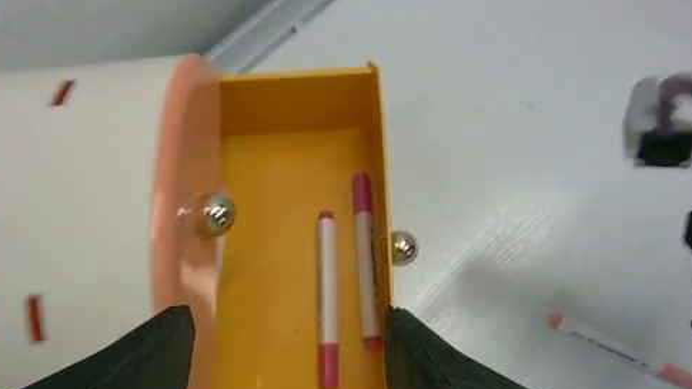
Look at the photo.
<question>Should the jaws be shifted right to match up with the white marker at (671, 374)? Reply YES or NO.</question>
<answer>YES</answer>
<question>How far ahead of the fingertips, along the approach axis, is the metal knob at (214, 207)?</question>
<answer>Approx. 11.8 centimetres.</answer>
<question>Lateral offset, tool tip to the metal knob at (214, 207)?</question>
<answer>Approximately 4.0 centimetres left.</answer>
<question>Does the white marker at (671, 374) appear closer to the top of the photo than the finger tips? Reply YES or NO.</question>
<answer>NO.</answer>
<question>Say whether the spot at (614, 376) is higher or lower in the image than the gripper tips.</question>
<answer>The spot at (614, 376) is lower in the image.</answer>
